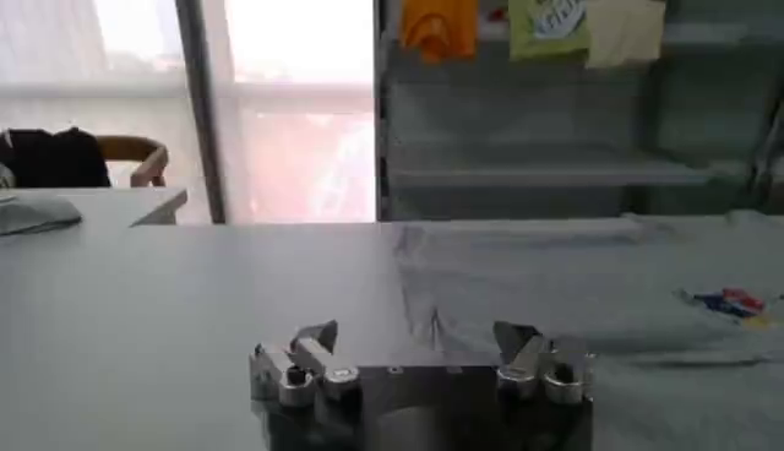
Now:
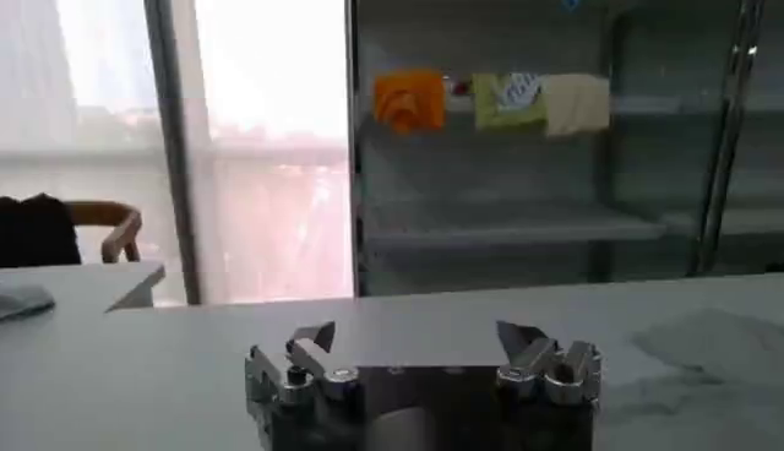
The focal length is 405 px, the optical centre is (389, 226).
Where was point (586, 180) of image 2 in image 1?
[626, 124]
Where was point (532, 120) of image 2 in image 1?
[572, 50]
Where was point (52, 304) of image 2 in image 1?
[79, 219]
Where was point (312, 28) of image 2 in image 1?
out of view
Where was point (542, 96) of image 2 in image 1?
[585, 22]
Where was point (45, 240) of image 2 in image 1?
[77, 171]
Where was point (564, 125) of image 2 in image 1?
[608, 56]
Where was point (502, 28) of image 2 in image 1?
out of view
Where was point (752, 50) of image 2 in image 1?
out of view
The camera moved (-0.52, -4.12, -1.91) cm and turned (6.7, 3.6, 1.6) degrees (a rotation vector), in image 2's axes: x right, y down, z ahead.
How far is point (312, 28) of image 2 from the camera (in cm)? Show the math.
Same point in image 1: out of view, so can't triangulate
Estimated depth ≈ 146.7 cm
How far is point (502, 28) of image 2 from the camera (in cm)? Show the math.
Same point in image 1: out of view, so can't triangulate
Estimated depth ≈ 138.1 cm
